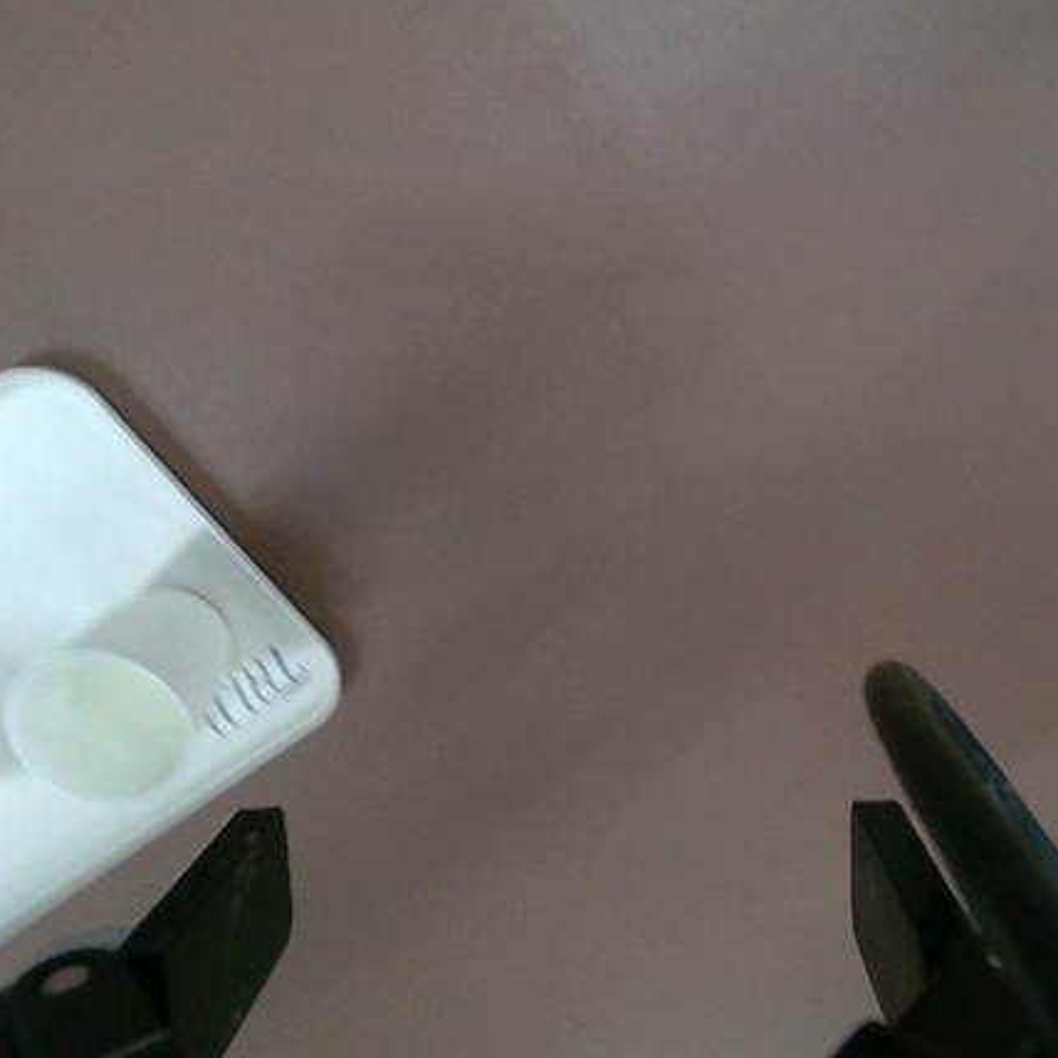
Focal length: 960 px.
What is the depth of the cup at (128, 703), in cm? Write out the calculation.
Actual span ≈ 7.2 cm
Endpoints: (86, 635), (172, 773)
Span in pixels = √((172 − 86)² + (773 − 635)²) = 163 px
Distance from the camera = focal length × actual span ÷ span in pixels = 960 × 7.2 ÷ 163 = 42.4 cm
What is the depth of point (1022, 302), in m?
0.445
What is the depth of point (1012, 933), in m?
0.096
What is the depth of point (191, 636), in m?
0.443
